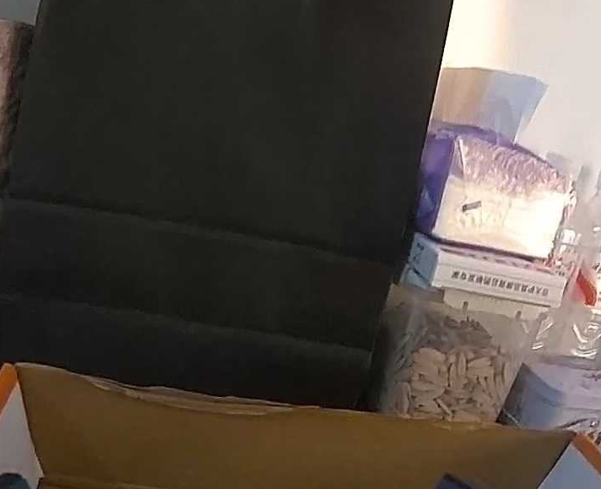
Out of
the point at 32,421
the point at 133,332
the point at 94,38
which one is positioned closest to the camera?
the point at 32,421

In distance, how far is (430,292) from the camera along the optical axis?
1.384ft

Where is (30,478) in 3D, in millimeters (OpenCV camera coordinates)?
(-136, 117, 282)

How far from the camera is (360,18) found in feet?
1.228

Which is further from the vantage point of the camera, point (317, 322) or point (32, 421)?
point (317, 322)

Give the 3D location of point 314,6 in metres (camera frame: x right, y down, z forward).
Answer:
(0.011, -0.148, 0.372)

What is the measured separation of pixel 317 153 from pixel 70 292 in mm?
184

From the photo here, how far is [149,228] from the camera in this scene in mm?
392

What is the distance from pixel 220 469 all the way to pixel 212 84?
22.6cm

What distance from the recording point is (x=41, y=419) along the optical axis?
29.1 centimetres

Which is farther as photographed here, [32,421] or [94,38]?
[94,38]

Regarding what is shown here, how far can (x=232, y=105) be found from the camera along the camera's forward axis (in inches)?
15.01

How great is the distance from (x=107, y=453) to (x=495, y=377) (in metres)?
0.287

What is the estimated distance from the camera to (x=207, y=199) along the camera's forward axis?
15.48 inches

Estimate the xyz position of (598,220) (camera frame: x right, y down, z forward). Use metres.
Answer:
(0.270, -0.028, 0.525)

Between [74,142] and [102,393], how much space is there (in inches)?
6.52

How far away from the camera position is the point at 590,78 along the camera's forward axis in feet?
1.730

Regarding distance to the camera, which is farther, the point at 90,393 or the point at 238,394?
the point at 238,394

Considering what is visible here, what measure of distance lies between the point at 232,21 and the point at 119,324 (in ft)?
0.687

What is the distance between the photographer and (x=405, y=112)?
388 mm

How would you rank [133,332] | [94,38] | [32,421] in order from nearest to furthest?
[32,421]
[94,38]
[133,332]

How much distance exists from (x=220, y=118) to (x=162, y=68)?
48 mm

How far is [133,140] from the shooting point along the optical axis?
37.8 cm
